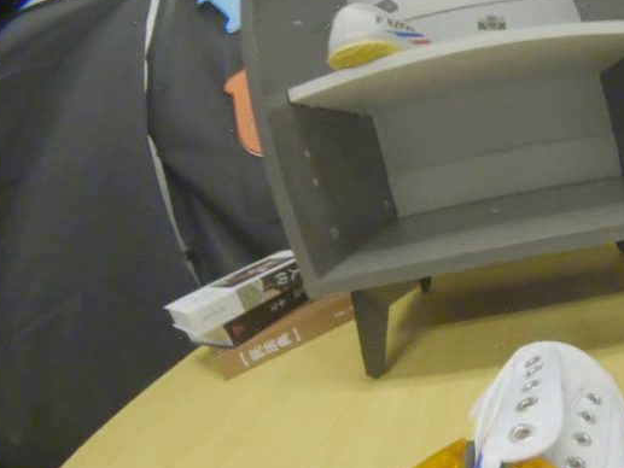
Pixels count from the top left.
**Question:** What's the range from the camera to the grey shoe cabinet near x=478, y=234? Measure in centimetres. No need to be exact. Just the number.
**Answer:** 33

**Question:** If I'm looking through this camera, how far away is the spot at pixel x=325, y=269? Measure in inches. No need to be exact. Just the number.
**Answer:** 15

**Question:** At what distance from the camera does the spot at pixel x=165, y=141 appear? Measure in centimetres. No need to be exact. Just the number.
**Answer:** 104

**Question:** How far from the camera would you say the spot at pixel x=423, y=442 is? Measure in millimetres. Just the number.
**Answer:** 247

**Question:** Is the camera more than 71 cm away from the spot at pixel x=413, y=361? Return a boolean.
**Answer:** False

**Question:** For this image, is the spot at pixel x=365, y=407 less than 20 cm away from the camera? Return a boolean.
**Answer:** False

